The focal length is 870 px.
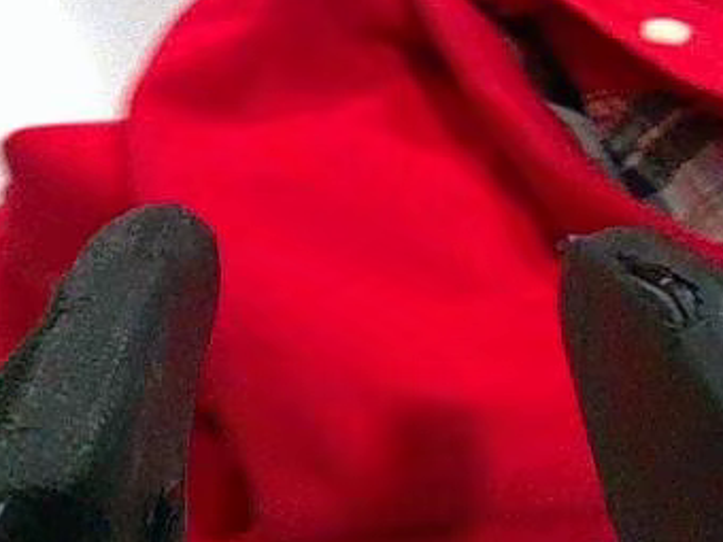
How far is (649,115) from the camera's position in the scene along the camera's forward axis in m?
0.240

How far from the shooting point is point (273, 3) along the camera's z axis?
0.241m

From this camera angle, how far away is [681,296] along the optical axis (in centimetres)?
8.0

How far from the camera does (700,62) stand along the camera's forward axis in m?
0.223

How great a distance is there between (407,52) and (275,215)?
0.089 meters

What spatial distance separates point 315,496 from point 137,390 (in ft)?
0.286

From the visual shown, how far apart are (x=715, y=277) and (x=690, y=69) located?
0.157 meters

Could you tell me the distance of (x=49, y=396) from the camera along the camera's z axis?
0.065m

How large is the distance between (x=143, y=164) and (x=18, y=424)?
0.143 meters

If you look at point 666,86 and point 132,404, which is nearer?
point 132,404

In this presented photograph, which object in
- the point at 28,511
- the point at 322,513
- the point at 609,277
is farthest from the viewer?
the point at 322,513

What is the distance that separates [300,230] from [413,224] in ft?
0.097

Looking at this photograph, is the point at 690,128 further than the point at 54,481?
Yes

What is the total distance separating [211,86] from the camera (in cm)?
22.8

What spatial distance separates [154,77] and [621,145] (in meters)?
0.131

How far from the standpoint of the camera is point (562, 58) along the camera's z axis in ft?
0.873

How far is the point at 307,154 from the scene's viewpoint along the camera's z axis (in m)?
0.223

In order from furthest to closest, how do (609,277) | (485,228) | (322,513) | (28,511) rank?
(485,228)
(322,513)
(609,277)
(28,511)

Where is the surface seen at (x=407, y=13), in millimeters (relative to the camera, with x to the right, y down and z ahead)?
(14, -79, 261)

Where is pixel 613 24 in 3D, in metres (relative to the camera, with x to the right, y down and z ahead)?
(0.070, -0.069, 0.240)

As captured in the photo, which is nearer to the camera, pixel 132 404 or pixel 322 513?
pixel 132 404

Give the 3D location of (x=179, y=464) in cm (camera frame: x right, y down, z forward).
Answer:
(-1.7, 1.8, 8.2)

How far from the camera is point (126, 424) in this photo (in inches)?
2.54
